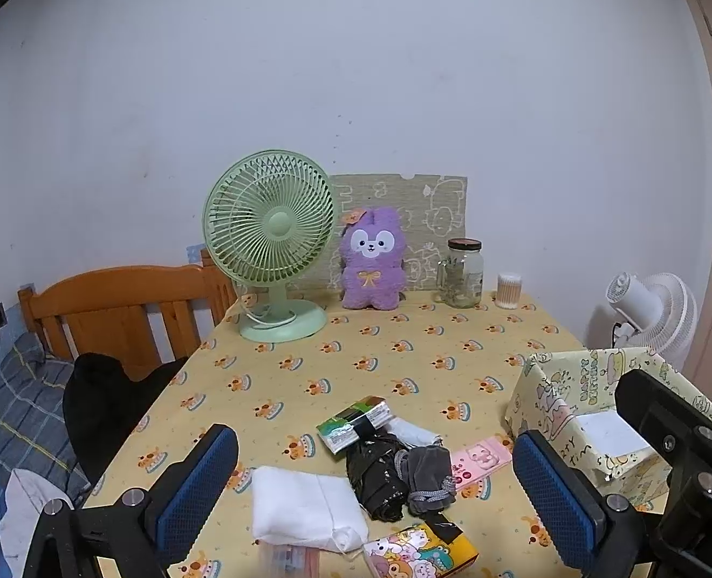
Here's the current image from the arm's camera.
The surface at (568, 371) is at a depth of 0.299m.
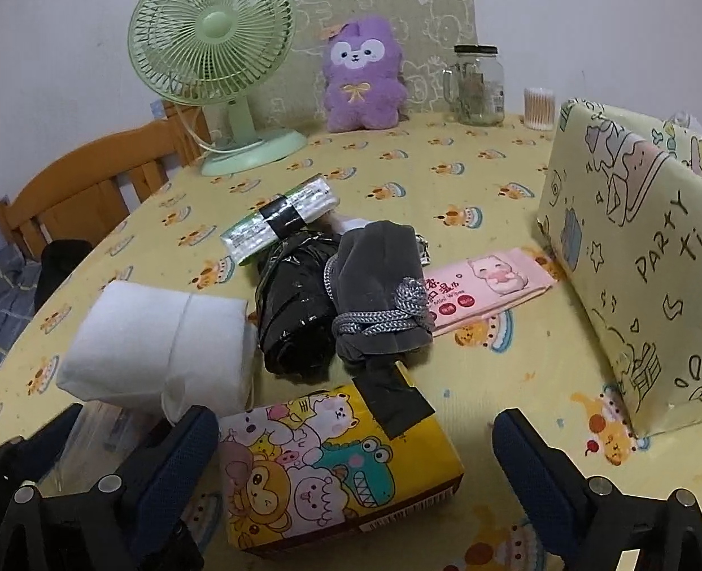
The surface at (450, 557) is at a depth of 0.085m.
